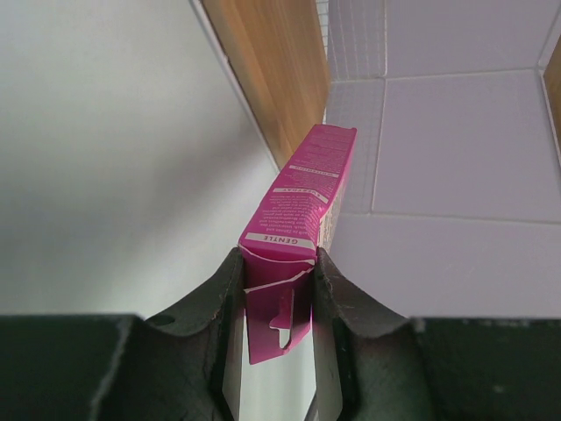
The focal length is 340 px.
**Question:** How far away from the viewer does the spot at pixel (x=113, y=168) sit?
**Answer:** Close to 5.3 inches.

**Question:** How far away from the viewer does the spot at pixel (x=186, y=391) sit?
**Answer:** Close to 2.2 inches.

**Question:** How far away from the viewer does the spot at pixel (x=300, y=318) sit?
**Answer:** Close to 5.1 inches.

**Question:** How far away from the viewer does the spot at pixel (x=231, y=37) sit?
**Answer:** Close to 7.7 inches.

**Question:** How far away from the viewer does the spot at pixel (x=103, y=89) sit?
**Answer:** Close to 5.0 inches.

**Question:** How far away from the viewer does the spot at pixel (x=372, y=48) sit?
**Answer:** Close to 17.0 inches.

